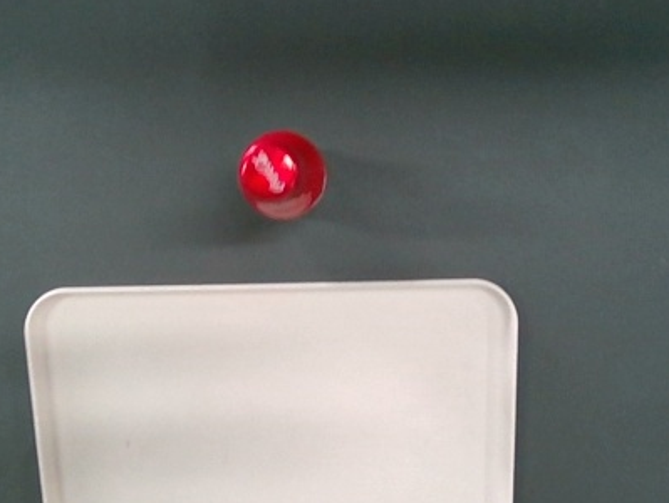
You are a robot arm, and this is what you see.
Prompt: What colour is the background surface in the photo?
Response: The background surface is dark grey-green.

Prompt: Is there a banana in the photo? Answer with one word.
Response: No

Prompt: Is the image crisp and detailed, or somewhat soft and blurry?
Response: The image is somewhat soft and blurry.

Prompt: Hey, which is nearer the camera, point (515, 285) or the small red-capped coke bottle at (280, 176)?
Response: the small red-capped coke bottle at (280, 176)

Prompt: Checking: how far is point (384, 104) from my camera right now?
Response: 49.4 centimetres

Prompt: what's the real distance the small red-capped coke bottle at (280, 176) to point (384, 104)
Response: 20.1 centimetres

Prompt: Estimate the true distance between point (66, 180) and point (131, 403).
Response: 18.1 centimetres

